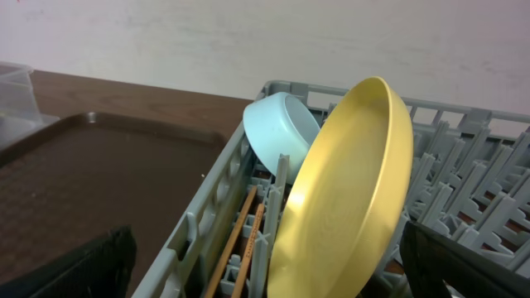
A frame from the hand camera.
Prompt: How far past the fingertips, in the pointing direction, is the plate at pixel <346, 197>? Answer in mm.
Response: 114 millimeters.

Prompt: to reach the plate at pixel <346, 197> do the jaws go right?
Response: Yes.

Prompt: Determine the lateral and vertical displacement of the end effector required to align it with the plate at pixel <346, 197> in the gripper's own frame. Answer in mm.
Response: Right by 69 millimeters and down by 59 millimeters.

